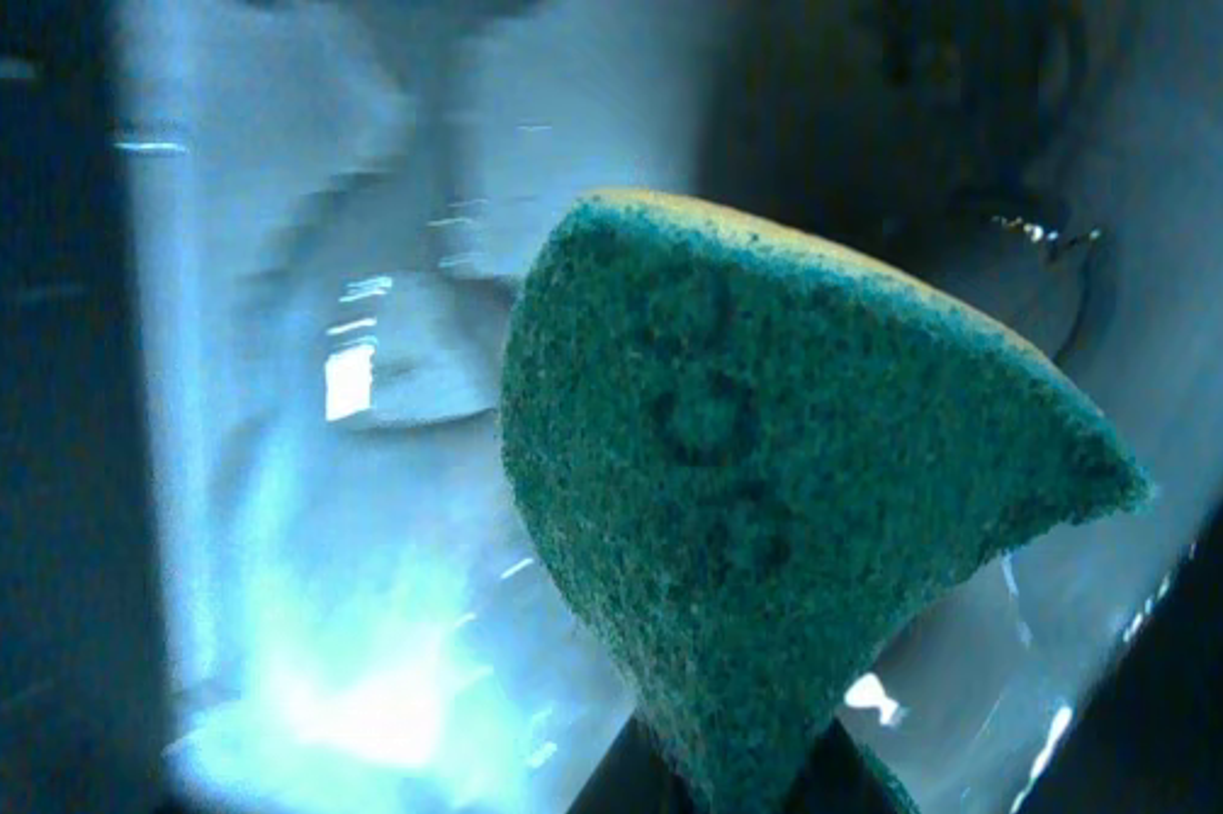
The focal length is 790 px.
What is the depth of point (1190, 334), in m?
0.108
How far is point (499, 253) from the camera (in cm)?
11.8
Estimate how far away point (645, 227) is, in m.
0.067
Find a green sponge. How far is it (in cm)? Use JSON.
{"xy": [801, 438], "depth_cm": 6.6}
